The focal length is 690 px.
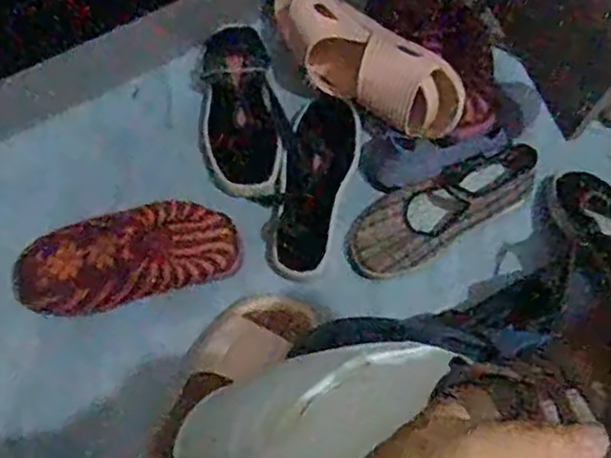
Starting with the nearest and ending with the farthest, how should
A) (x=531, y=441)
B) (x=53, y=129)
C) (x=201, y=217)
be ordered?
(x=531, y=441) < (x=201, y=217) < (x=53, y=129)

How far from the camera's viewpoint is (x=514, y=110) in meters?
0.796

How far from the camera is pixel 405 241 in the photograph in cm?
77.2

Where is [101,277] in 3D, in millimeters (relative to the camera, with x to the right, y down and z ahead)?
(-206, 49, 699)

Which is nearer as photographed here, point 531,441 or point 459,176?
point 531,441

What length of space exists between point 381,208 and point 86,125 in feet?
1.213

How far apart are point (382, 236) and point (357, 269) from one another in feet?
0.159

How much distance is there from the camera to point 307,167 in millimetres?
813

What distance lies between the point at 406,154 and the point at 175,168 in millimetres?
273

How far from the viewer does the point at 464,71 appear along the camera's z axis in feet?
2.749

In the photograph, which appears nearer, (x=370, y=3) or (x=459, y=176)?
(x=459, y=176)

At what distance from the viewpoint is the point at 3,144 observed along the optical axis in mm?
821

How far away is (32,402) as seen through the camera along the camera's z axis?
0.723 metres

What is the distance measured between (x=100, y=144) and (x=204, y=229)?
19.7 centimetres

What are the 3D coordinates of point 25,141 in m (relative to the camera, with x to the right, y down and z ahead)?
(-0.331, -0.103, 0.825)

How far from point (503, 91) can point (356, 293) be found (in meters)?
0.294

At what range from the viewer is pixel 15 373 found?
735 millimetres

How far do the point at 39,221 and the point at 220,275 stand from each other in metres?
0.223

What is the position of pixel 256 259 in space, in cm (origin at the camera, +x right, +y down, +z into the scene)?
(-5.4, 3.4, 76.9)

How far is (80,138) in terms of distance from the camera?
0.835 m

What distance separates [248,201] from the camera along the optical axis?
2.638ft

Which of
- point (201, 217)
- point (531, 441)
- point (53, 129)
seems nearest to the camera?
point (531, 441)

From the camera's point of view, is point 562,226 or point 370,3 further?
point 370,3
